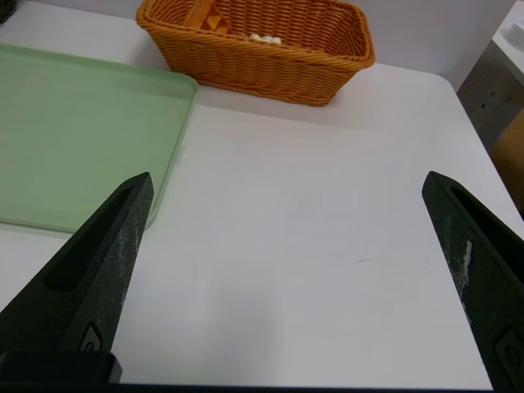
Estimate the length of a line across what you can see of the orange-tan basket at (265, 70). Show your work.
True size ≈ 26.6 cm
Edges: (161, 53), (374, 53)
Size in the image = 374 - 161 = 213 px
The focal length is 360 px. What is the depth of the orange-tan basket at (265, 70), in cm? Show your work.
Depth = focal length × true size / size in the image = 360 × 26.6 / 213 = 45.0 cm
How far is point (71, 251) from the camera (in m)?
0.082
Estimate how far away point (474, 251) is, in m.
0.088
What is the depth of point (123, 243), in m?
0.094
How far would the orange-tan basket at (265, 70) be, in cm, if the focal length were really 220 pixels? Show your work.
Depth = focal length × true size / size in the image = 220 × 26.6 / 213 = 27.5 cm
